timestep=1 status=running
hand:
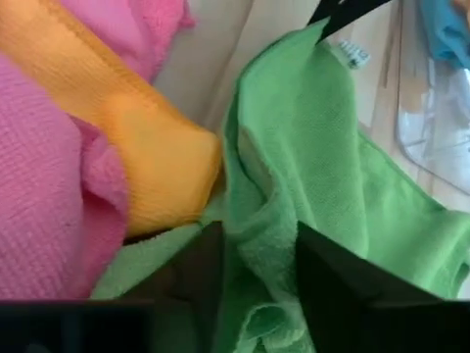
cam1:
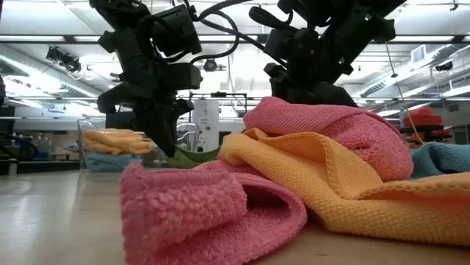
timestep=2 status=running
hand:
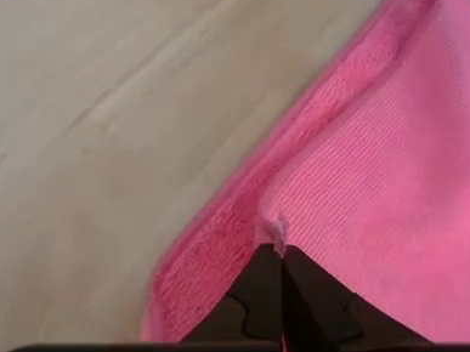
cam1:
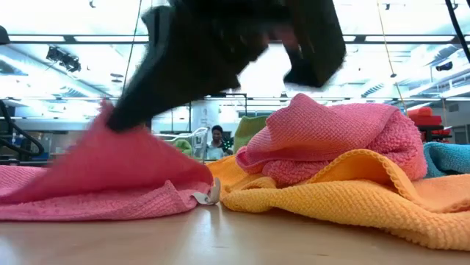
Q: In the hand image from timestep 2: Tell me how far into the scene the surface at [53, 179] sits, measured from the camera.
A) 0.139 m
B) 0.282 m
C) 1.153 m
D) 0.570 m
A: A) 0.139 m
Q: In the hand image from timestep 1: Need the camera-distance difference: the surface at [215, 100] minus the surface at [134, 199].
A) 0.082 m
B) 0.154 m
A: A) 0.082 m
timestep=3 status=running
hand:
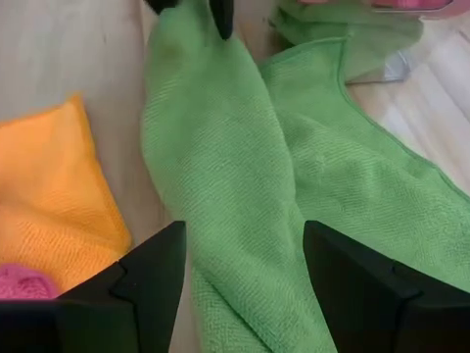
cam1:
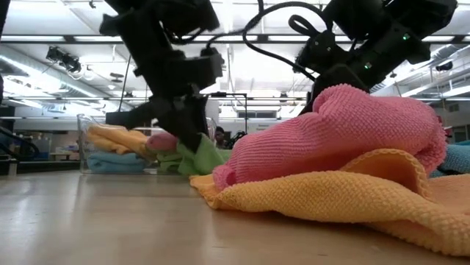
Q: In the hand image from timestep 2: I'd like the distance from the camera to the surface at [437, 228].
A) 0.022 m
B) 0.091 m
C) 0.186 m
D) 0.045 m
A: C) 0.186 m
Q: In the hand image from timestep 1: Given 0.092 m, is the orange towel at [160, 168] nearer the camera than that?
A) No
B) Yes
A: A) No
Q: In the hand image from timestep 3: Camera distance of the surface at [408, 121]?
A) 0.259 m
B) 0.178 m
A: A) 0.259 m
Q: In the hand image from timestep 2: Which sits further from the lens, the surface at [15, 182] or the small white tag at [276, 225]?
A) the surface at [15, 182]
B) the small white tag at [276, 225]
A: B) the small white tag at [276, 225]
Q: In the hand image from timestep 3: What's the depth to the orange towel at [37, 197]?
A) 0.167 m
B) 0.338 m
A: A) 0.167 m
